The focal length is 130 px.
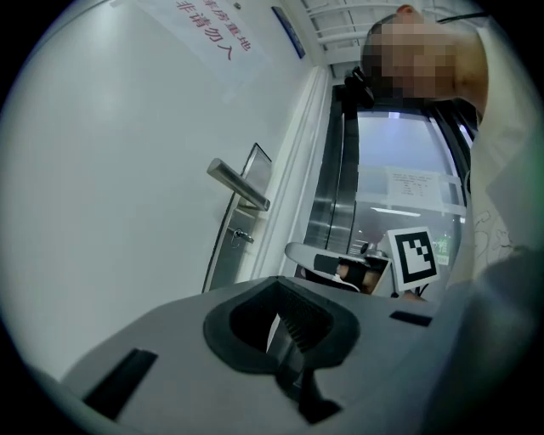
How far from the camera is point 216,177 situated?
142mm

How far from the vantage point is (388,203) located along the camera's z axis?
508 millimetres

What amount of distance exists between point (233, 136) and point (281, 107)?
0.23 meters

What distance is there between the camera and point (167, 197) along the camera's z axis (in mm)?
142

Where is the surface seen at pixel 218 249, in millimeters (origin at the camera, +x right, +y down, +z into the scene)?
(-100, 60, 217)

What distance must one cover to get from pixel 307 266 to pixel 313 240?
18.18 inches

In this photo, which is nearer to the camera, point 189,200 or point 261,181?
point 189,200

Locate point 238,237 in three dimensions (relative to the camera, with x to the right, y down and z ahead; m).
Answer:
(-0.070, 0.042, 0.250)

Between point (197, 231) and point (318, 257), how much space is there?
0.593 feet

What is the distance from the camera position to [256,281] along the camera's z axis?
0.10 m

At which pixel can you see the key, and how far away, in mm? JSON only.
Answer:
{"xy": [240, 234], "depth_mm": 251}

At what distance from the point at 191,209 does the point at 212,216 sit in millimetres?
40

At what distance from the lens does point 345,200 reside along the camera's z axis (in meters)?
0.61

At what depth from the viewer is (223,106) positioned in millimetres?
178

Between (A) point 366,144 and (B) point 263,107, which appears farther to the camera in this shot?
(A) point 366,144

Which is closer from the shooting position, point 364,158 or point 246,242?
point 246,242

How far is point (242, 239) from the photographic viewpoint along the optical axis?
0.26m

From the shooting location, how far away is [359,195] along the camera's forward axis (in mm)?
588
